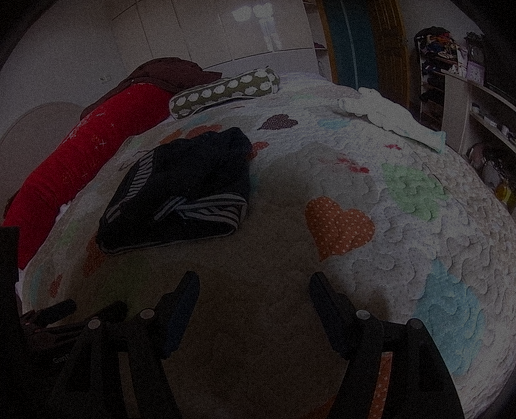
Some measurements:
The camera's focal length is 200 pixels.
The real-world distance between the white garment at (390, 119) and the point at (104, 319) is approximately 39.5 cm.
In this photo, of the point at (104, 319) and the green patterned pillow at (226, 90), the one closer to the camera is the point at (104, 319).
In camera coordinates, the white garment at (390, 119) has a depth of 20.7 cm.
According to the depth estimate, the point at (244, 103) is 52.4 cm from the camera.
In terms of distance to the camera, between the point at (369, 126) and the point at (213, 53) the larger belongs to the point at (213, 53).
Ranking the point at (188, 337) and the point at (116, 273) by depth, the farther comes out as the point at (116, 273).
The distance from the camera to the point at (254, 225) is 16.8 cm.
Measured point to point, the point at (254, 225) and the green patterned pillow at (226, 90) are 59.2 cm apart.
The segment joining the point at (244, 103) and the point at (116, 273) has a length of 55.4 cm.
